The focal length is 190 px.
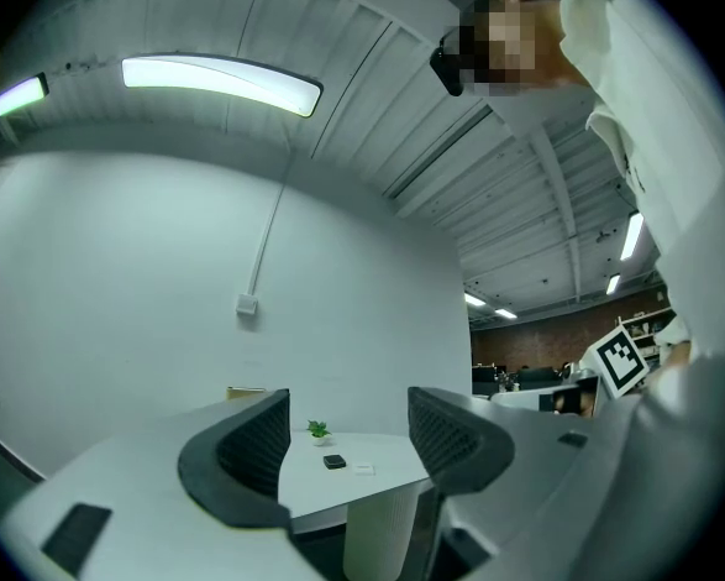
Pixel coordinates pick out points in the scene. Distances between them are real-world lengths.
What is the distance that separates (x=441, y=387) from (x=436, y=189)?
5.223ft

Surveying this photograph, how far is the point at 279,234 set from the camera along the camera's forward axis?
1.011 m

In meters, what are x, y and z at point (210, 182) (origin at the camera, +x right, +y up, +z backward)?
(-0.925, 0.681, -0.852)

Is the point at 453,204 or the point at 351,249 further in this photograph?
the point at 453,204

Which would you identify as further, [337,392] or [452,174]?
[452,174]

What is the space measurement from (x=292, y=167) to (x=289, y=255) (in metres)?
0.759

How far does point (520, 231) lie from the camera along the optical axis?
191.1 cm

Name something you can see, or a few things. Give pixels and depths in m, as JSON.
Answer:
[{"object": "black compact", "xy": [335, 462], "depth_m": 0.492}]

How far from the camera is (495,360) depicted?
15.573 ft

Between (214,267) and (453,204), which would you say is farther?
(453,204)

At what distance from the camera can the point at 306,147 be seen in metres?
1.242

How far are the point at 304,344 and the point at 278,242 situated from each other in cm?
59.0

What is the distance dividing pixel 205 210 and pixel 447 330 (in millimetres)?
1986

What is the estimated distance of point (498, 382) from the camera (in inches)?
108.49

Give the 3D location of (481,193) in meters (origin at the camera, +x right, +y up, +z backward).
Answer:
(1.154, 0.942, -1.541)

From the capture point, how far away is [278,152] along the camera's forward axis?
1179mm

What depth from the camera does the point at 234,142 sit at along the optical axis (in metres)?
0.998

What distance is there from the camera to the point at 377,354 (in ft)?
3.684
